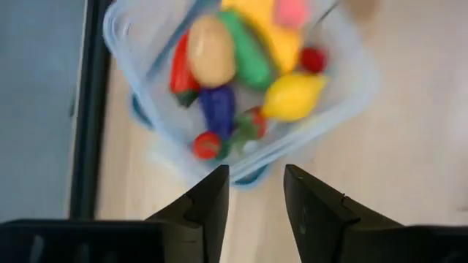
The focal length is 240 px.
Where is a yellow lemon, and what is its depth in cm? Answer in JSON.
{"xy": [293, 93], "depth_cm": 19.8}
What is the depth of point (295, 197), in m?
0.088
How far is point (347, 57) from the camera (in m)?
0.249
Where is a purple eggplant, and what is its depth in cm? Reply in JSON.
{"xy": [216, 98], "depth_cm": 20.8}
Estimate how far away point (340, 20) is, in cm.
24.8
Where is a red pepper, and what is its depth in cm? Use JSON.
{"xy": [184, 84], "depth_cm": 21.5}
